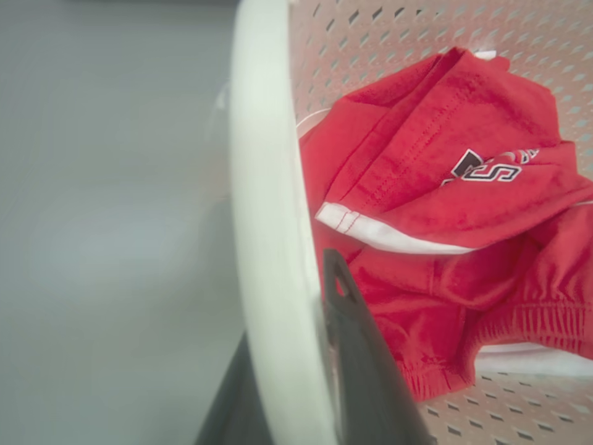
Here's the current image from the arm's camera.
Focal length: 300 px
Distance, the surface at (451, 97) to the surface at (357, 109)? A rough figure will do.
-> 2 in
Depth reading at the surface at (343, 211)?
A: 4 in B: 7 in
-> B
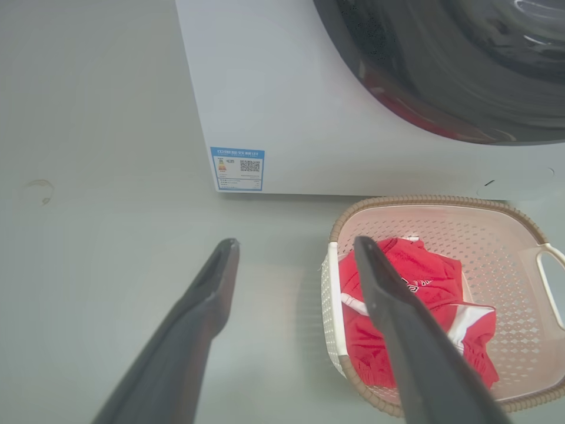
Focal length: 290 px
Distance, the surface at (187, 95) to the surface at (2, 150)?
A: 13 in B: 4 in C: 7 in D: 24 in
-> A
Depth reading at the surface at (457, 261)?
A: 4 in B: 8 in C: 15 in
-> C
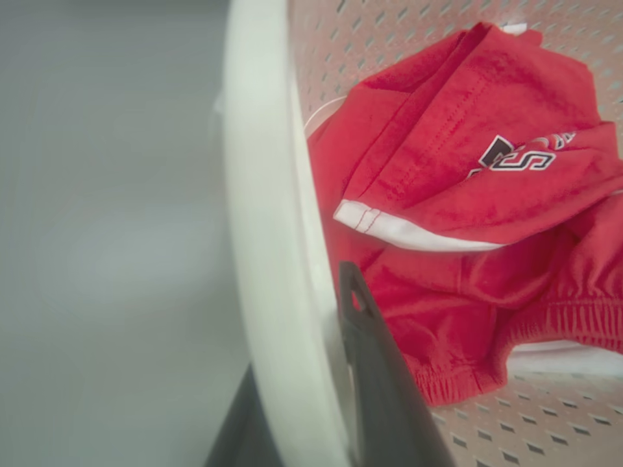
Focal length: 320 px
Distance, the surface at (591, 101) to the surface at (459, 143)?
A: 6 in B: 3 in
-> B
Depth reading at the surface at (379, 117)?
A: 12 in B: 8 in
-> B
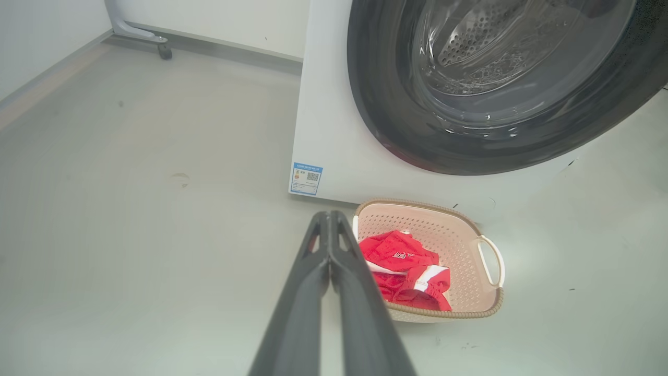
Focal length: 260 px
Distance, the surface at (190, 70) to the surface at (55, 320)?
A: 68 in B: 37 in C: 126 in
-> B
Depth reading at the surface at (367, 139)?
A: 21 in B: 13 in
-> A
